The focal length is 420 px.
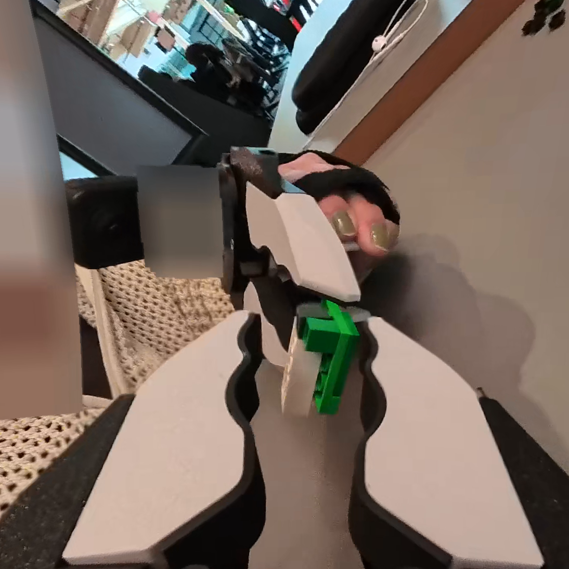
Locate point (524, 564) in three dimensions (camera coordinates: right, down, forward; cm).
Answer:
(3.5, 4.1, 5.4)

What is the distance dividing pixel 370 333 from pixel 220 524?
6.6 cm

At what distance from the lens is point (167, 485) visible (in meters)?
0.068

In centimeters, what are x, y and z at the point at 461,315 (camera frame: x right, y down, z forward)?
(9.0, 1.8, 20.8)

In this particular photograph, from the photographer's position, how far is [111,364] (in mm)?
329

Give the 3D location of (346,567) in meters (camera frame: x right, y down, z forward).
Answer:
(0.028, 0.130, 0.171)

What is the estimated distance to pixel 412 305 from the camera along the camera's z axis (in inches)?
9.64

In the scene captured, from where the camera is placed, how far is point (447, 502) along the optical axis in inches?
2.50

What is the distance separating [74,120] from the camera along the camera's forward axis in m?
0.637

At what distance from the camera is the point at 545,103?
0.256 m

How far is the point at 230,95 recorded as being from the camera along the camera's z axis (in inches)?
163.89

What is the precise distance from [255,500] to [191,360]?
0.042m

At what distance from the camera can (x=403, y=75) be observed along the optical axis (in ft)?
1.292

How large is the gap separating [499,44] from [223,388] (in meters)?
0.369

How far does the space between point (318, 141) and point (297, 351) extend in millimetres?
414

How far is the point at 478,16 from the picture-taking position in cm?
36.3
